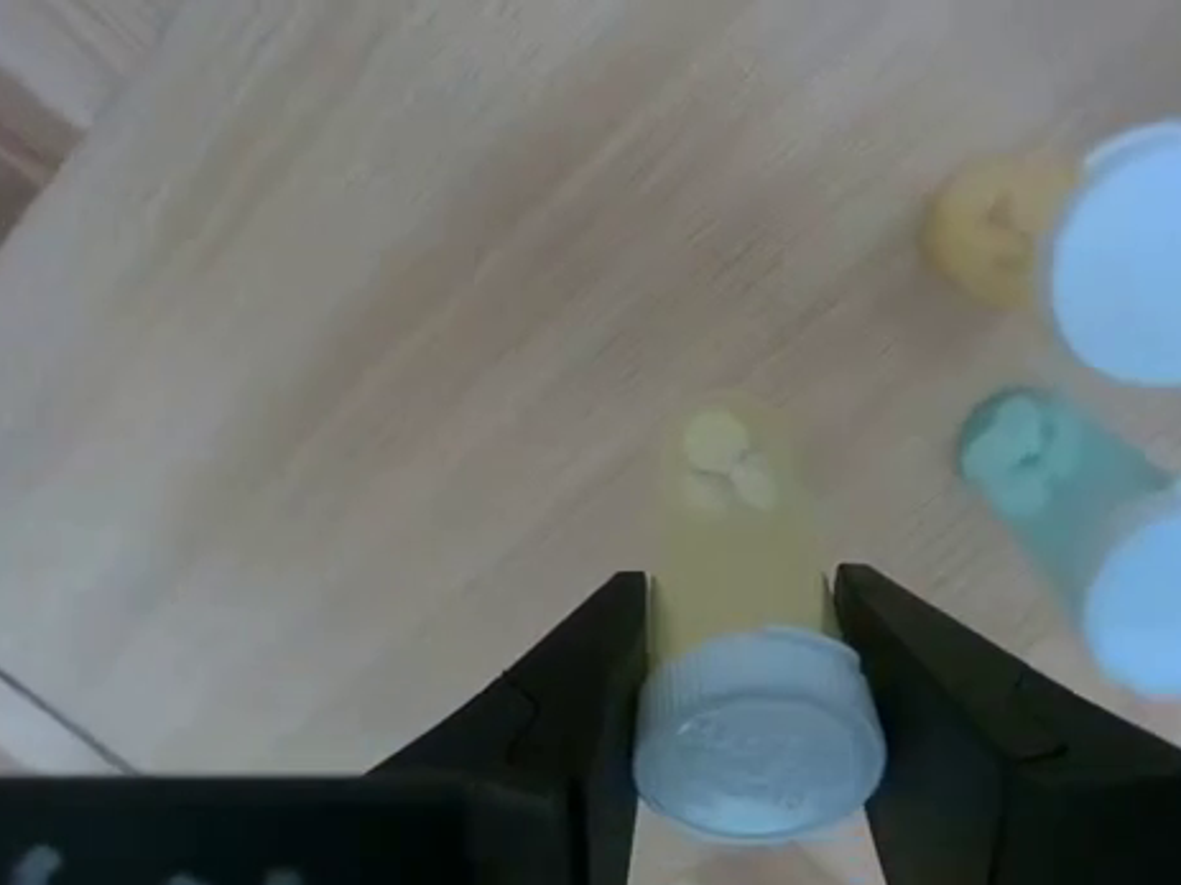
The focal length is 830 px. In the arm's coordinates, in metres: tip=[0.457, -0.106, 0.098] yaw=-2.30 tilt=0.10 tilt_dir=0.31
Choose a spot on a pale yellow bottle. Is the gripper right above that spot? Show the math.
Pale yellow bottle: at (751, 636)
Spot straight below the gripper: (738, 600)
Offset right in the picture ≈ 0.001 m
Offset up in the picture ≈ 0.008 m, ignoring height (the point only appears below the landing spot because of the viewpoint)
Picture right, in the arm's axes = (cos(yaw), sin(yaw)) = (cos(-2.30), sin(-2.30)) = (-0.666, -0.746)
Picture up, in the arm's axes = (-sin(yaw), cos(yaw)) = (0.746, -0.666)
Move = offset right × picture right + offset up × picture up = 0.001 × (-0.666, -0.746) + 0.008 × (0.746, -0.666) = (0.005, -0.006) m
New position = tip + move = (0.457, -0.106) + (0.005, -0.006) = (0.462, -0.112) m
Distance to move = √(0.005² + (-0.006)²) = 0.008 m
Lined up (within 0.02 m)? 0.008 < 0.02, so yes
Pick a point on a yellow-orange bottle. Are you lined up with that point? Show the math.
Yellow-orange bottle: at (1131, 243)
Spot straight below the gripper: (738, 600)
Offset right in the picture ≈ 0.039 m
Offset up in the picture ≈ 0.046 m
Picture right, in the arm's axes = (cos(yaw), sin(yaw)) = (cos(-2.30), sin(-2.30)) = (-0.666, -0.746)
Picture up, in the arm's axes = (-sin(yaw), cos(yaw)) = (0.746, -0.666)
Move = offset right × picture right + offset up × picture up = 0.039 × (-0.666, -0.746) + 0.046 × (0.746, -0.666) = (0.008, -0.060) m
New position = tip + move = (0.457, -0.106) + (0.008, -0.060) = (0.465, -0.166) m
Distance to move = √(0.008² + (-0.060)²) = 0.061 m
Lined up (within 0.02 m)? 0.061 ≥ 0.02, so no
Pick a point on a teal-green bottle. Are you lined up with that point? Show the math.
Teal-green bottle: at (1118, 534)
Spot straight below the gripper: (738, 600)
Offset right in the picture ≈ 0.046 m
Offset up in the picture ≈ 0.012 m
Picture right, in the arm's axes = (cos(yaw), sin(yaw)) = (cos(-2.30), sin(-2.30)) = (-0.666, -0.746)
Picture up, in the arm's axes = (-sin(yaw), cos(yaw)) = (0.746, -0.666)
Move = offset right × picture right + offset up × picture up = 0.046 × (-0.666, -0.746) + 0.012 × (0.746, -0.666) = (-0.022, -0.042) m
New position = tip + move = (0.457, -0.106) + (-0.022, -0.042) = (0.435, -0.148) m
Distance to move = √((-0.022)² + (-0.042)²) = 0.047 m
Lined up (within 0.02 m)? 0.047 ≥ 0.02, so no
